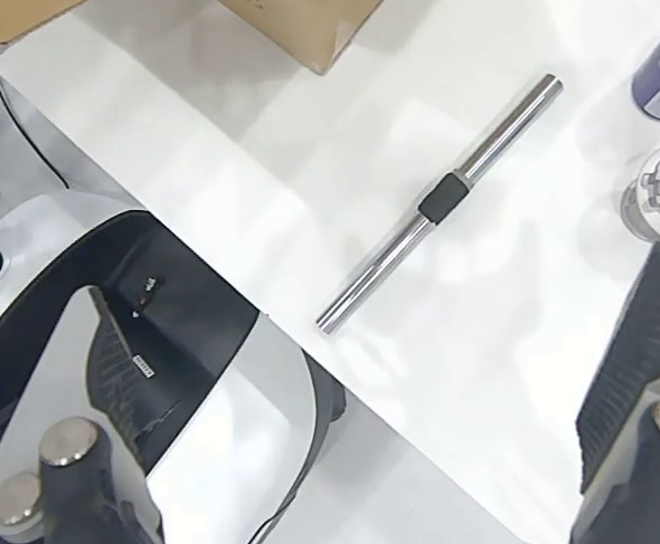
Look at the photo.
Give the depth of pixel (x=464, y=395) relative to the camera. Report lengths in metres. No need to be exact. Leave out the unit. 0.35
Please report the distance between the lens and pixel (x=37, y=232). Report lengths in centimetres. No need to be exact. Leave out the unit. 75
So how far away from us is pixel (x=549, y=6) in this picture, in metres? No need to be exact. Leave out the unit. 0.35
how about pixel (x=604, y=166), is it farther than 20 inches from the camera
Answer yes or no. No.
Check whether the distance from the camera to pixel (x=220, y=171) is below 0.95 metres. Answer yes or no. Yes.
